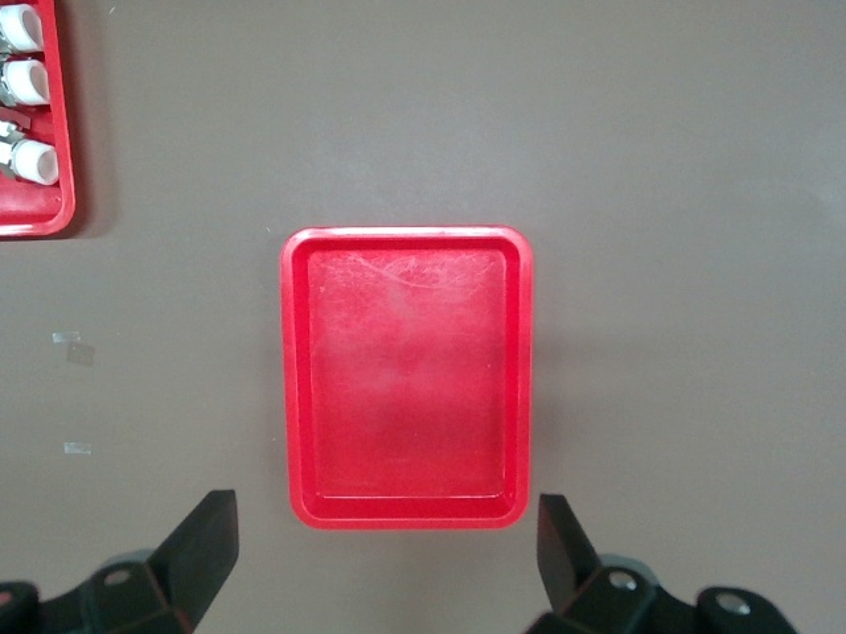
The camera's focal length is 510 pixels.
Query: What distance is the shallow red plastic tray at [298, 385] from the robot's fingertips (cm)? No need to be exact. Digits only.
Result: 41
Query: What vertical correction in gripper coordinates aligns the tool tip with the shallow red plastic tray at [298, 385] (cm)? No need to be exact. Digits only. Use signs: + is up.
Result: -6
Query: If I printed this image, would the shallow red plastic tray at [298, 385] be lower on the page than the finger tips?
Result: no
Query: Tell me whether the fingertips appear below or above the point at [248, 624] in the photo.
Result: above
